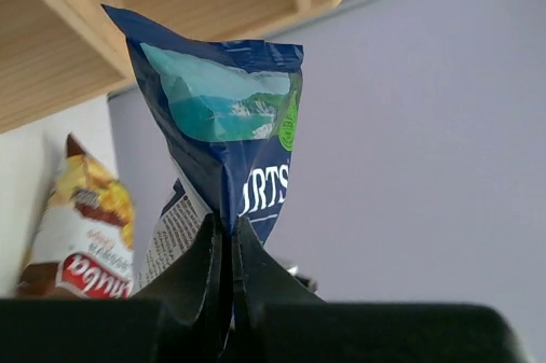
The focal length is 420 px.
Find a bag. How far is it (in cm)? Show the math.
Location: (80, 255)
Edge pixels: (43, 215), (133, 245)
Size in pixels = √((133 − 43)² + (245 − 215)²) = 95 px
Real size ≈ 12.8 cm
Distance = focal length × real size / size in pixels = 420 × 12.8 / 95 = 56.6 cm
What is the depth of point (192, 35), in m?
0.495
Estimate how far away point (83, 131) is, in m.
0.780
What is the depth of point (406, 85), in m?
0.840
